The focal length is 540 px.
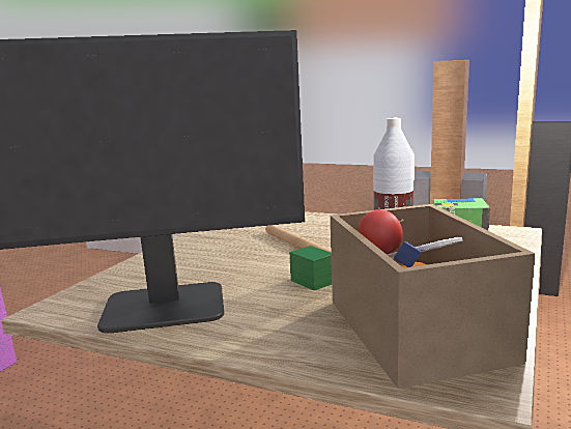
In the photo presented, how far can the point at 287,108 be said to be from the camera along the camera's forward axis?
0.967m

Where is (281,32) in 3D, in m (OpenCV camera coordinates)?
(-0.007, -0.309, 0.934)

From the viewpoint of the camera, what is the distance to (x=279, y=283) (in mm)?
1116

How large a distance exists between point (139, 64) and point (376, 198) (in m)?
0.564

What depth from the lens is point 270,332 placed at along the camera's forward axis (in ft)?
2.984

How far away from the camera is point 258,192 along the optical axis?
997 millimetres

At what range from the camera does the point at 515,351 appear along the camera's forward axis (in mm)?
756

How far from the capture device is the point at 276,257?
1272mm

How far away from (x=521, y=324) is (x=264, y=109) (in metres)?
0.545

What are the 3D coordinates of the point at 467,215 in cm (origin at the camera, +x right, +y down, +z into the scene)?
(42.3, 0.1, 124.2)

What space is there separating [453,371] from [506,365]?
0.276ft

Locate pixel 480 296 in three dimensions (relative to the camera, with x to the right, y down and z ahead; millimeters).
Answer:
(263, 111, 720)

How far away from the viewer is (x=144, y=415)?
69.09 inches

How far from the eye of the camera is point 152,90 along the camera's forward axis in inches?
36.51

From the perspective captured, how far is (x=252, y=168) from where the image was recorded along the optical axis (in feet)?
3.229
